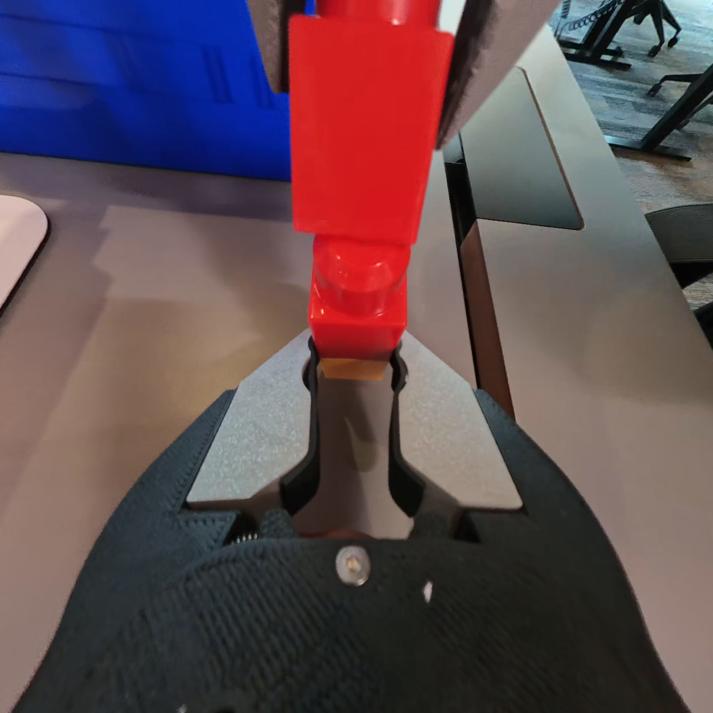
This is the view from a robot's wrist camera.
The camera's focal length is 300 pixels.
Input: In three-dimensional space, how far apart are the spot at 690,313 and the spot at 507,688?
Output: approx 30.3 centimetres
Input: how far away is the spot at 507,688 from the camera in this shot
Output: The depth is 3.8 centimetres.
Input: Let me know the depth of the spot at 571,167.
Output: The depth is 28.0 centimetres.
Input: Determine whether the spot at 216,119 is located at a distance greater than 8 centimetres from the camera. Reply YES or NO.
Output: YES.
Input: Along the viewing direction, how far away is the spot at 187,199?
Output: The camera is 21.1 centimetres from the spot at 187,199.
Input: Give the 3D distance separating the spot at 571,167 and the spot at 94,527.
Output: I get 43.1 centimetres.
